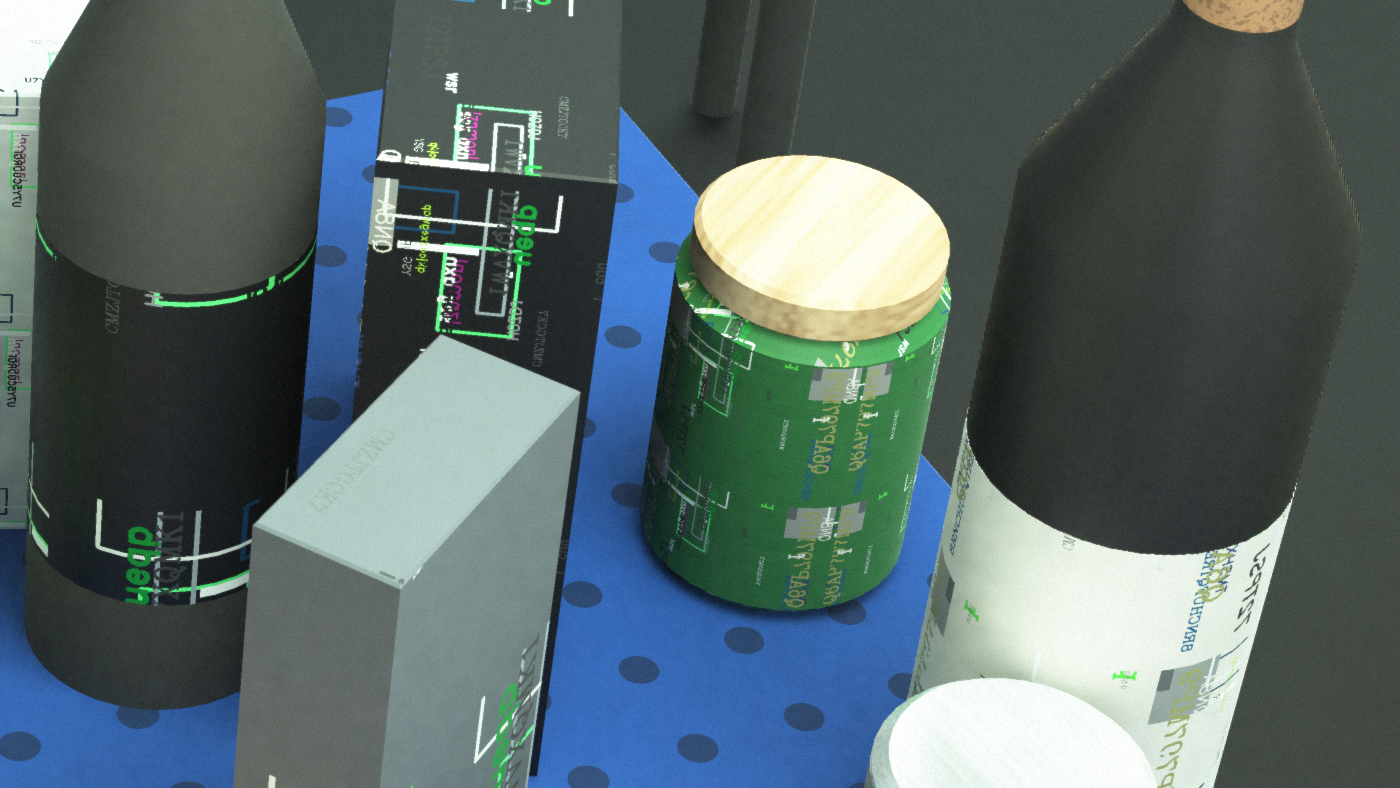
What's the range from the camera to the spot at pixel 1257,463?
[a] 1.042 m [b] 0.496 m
[a] 1.042 m
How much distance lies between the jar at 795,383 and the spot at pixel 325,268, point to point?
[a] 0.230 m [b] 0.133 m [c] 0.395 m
[a] 0.230 m
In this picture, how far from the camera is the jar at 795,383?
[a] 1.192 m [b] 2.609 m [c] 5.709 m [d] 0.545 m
[a] 1.192 m
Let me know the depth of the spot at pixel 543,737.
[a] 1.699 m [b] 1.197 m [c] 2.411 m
[b] 1.197 m
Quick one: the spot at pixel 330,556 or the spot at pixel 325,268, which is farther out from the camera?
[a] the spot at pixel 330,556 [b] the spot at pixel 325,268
[b] the spot at pixel 325,268
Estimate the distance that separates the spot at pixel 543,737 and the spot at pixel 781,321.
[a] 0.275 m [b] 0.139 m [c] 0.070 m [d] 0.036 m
[b] 0.139 m
